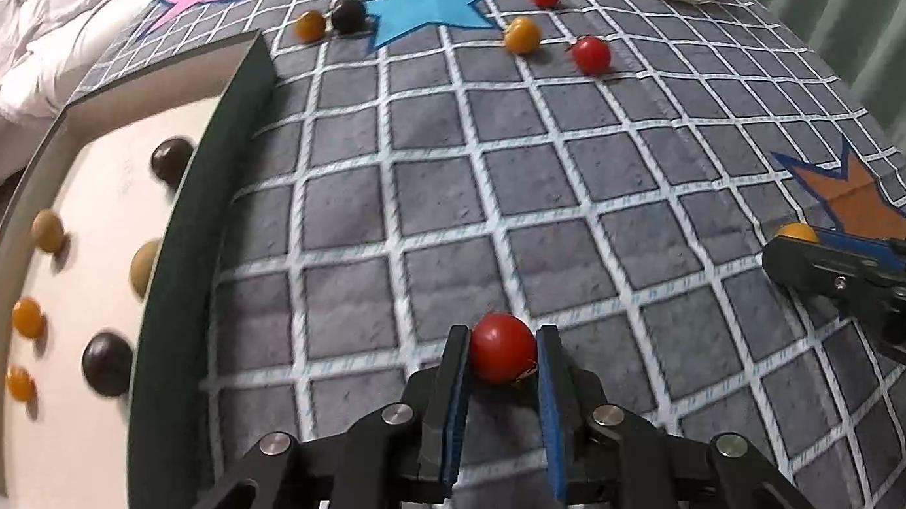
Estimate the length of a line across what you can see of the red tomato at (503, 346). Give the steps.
Real size: about 2.1 cm
Edges: (503, 313), (503, 383)
Size in the image = 383 - 313 = 70 px
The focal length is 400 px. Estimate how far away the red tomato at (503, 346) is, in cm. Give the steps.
Depth = focal length * real size / size in the image = 400 * 2.1 / 70 = 12.0 cm
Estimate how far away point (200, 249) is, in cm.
12.7
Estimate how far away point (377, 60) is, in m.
0.21
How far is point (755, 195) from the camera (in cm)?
17.4
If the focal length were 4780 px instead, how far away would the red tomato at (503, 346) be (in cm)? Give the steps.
Depth = focal length * real size / size in the image = 4780 * 2.1 / 70 = 143.4 cm
